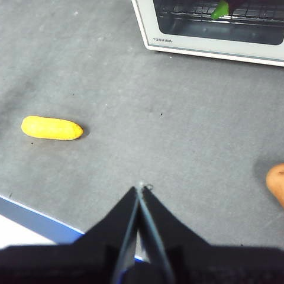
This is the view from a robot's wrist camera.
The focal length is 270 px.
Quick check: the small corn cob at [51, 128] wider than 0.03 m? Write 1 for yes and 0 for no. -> 1
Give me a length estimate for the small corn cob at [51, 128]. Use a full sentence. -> Along its longest axis, the small corn cob at [51, 128] measures 0.130 m.
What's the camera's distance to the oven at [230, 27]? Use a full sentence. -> The camera sees the oven at [230, 27] at a depth of 0.466 m.
